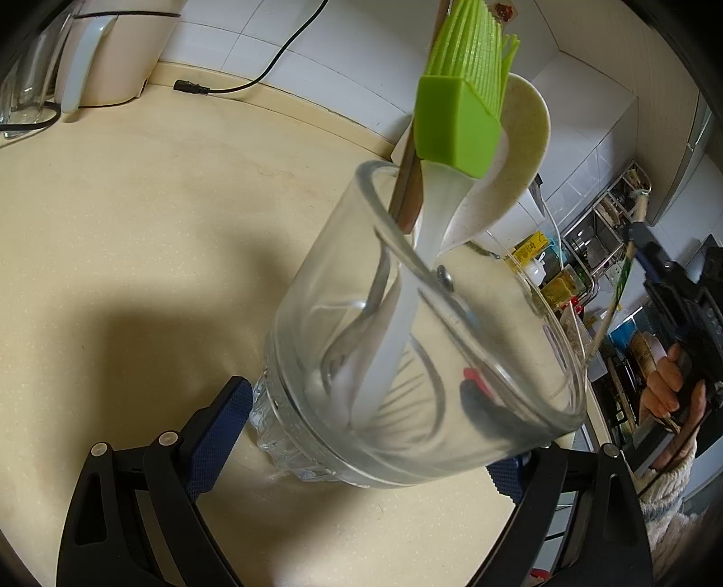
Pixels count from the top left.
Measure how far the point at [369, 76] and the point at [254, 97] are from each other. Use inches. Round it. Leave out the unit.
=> 9
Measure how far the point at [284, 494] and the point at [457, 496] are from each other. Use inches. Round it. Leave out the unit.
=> 5
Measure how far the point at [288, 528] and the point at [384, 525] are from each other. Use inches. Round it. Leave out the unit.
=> 2
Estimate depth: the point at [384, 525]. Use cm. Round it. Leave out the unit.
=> 11
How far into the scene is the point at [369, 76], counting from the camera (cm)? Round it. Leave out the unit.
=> 41
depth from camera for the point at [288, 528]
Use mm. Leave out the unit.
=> 86
